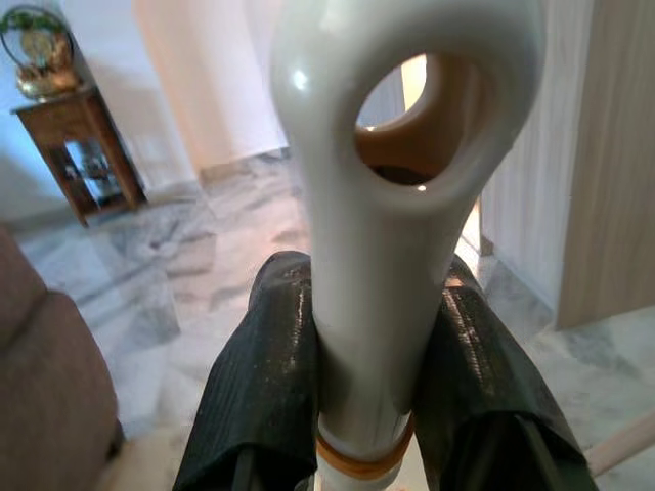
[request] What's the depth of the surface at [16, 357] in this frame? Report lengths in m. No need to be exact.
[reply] 0.75 metres
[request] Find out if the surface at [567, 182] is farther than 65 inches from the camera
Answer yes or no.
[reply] no
